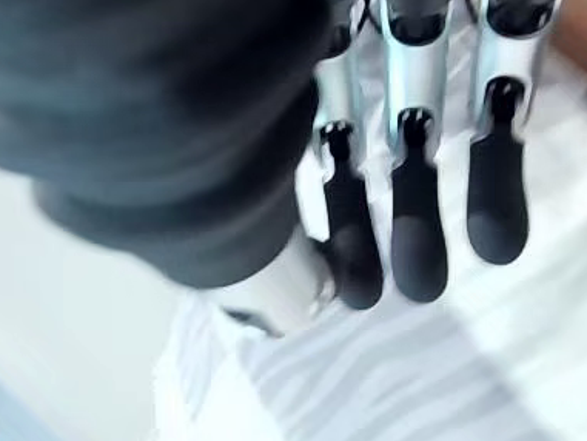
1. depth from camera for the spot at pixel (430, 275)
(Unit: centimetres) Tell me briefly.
13.4 cm.
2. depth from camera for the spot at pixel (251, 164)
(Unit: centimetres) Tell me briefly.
7.4 cm or so.
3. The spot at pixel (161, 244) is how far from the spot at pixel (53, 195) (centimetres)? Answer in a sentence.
That's roughly 1.7 cm.
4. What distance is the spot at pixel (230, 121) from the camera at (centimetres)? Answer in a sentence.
The camera is 6.5 cm from the spot at pixel (230, 121).
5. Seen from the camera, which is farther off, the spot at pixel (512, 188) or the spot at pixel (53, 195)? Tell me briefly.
Farther: the spot at pixel (512, 188)
